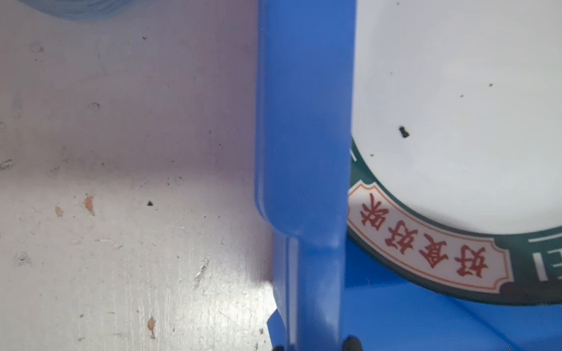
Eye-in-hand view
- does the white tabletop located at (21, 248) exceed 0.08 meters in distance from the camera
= yep
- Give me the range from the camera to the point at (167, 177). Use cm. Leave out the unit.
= 15.8
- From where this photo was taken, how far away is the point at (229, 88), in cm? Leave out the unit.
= 15.8
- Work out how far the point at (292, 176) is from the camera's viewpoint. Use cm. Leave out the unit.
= 7.1
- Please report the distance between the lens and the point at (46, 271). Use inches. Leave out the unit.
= 6.0
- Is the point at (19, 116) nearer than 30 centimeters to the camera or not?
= yep
